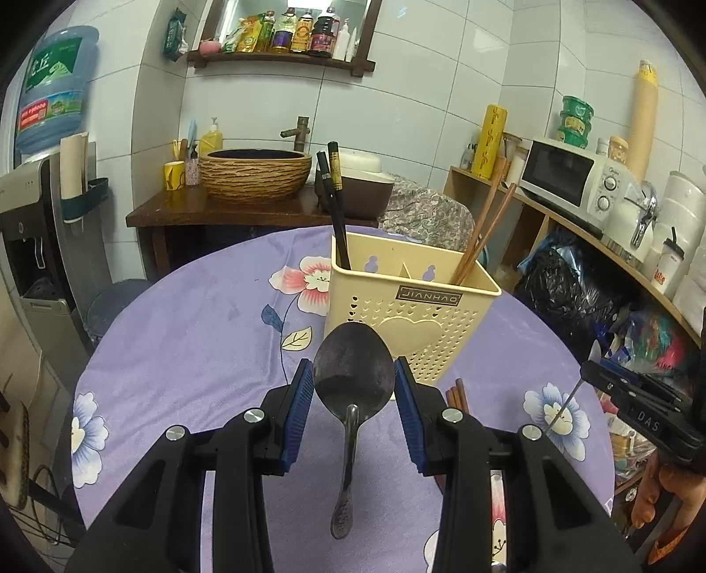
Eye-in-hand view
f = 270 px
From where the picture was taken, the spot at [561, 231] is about sixty-eight centimetres away.
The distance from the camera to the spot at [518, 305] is fifty centimetres.
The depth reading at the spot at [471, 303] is twenty centimetres.
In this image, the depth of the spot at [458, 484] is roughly five centimetres.
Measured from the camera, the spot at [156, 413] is twenty centimetres away.
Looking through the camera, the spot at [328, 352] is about twelve centimetres away.
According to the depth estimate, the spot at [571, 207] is sixty-five centimetres from the camera.
